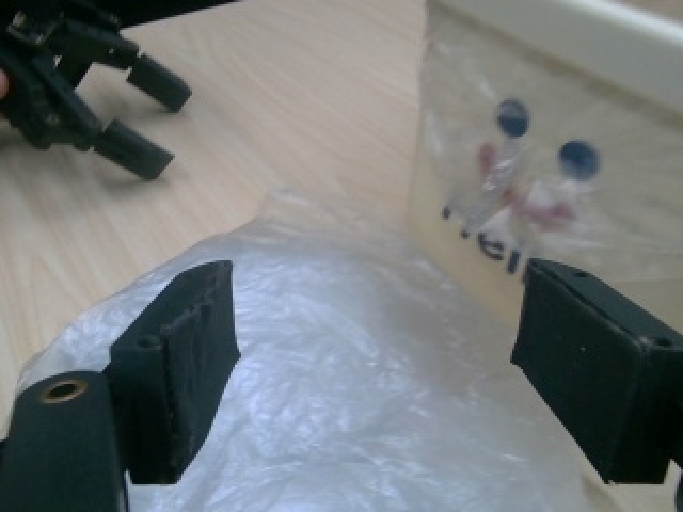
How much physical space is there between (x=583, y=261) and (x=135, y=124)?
0.989 feet

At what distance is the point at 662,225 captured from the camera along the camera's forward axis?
139 mm

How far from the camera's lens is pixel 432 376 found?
0.692 ft

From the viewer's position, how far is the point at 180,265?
9.67 inches

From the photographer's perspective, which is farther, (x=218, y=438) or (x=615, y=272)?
(x=218, y=438)

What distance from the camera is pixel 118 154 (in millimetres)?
267

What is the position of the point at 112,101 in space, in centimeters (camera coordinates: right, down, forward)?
(-17.3, -11.7, 34.6)

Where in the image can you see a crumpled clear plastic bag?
(310, 289)

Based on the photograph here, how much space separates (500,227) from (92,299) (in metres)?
0.198

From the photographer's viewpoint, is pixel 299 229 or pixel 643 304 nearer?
pixel 643 304

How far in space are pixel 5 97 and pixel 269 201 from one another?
148 mm

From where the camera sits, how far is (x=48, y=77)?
242 mm

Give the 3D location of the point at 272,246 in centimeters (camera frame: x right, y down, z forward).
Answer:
(-3.8, -0.5, 25.6)

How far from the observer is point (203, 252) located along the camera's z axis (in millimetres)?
251

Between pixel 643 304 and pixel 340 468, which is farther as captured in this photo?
pixel 340 468

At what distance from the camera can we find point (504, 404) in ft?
0.671

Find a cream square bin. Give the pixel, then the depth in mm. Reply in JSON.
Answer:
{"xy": [630, 182], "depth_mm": 141}

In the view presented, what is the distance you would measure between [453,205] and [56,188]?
23.9cm

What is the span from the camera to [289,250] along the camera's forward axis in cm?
25.5
